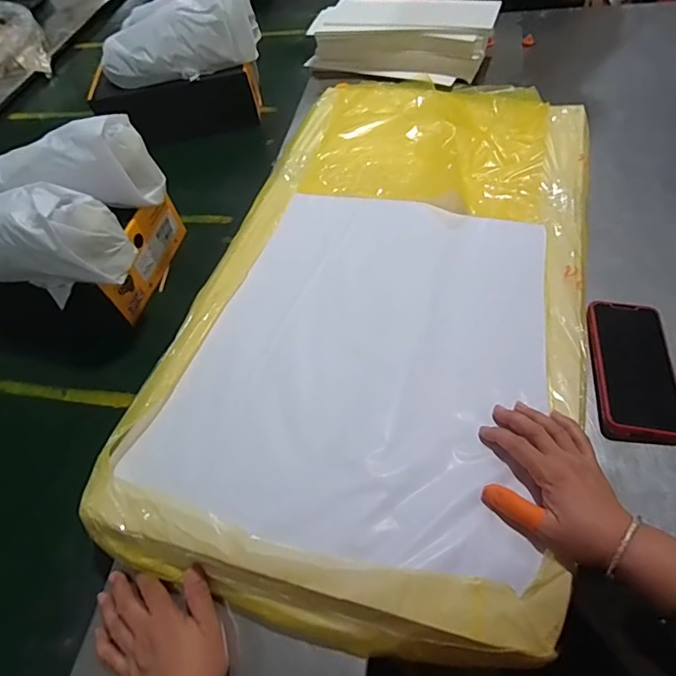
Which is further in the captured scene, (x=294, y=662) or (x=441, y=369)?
(x=441, y=369)

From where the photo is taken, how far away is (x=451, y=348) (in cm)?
52.6

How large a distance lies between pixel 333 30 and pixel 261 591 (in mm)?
1007

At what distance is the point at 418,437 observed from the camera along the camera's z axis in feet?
1.55

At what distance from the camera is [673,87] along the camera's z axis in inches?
34.34

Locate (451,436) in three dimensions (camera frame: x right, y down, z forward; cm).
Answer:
(11.5, 9.9, 47.2)

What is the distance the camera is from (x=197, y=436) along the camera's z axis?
48.8 cm

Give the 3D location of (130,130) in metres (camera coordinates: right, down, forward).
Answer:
(-0.284, -0.285, 0.647)

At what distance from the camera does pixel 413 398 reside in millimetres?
500

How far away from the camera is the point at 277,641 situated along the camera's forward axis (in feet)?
1.41

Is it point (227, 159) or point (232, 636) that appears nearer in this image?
point (232, 636)

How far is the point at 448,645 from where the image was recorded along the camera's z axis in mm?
390

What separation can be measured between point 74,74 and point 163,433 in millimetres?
1384

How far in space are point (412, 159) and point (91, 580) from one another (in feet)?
2.23

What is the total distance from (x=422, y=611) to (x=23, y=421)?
2.072 feet

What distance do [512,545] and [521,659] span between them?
0.09 m

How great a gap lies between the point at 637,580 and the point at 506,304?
0.958 feet

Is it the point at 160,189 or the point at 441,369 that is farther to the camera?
the point at 160,189

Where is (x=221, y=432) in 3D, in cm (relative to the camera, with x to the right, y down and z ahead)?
(-12.1, 9.8, 49.0)

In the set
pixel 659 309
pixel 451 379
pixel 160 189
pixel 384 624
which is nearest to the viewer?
pixel 384 624

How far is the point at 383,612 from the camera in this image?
1.271ft

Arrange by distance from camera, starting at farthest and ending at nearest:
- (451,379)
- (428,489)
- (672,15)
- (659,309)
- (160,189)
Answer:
1. (672,15)
2. (160,189)
3. (659,309)
4. (451,379)
5. (428,489)

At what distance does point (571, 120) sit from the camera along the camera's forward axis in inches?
29.56
